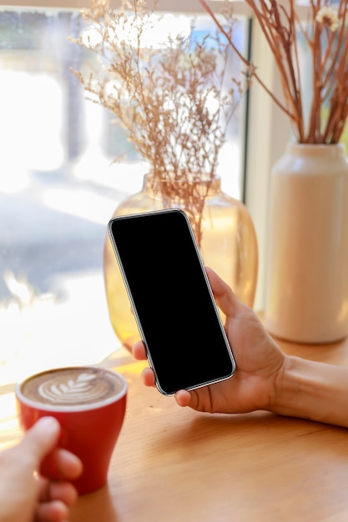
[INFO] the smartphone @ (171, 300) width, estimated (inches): 3
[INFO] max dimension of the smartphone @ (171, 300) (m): 0.16
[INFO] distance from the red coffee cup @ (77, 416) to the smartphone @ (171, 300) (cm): 17
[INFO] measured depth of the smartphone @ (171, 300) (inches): 35
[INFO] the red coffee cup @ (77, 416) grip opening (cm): 9
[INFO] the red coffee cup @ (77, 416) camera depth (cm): 75
